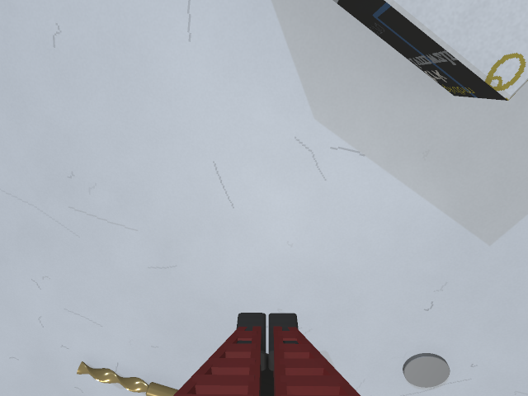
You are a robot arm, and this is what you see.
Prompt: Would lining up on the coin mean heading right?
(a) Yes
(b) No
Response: (a) Yes

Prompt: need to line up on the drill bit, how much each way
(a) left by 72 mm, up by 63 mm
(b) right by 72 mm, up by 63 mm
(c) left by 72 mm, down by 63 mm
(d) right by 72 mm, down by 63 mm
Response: (c) left by 72 mm, down by 63 mm

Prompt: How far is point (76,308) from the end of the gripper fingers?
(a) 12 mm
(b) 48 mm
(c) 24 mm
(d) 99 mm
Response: (d) 99 mm

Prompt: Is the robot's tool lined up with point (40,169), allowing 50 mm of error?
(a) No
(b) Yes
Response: (a) No

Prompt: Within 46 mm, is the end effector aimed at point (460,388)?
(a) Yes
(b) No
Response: (b) No

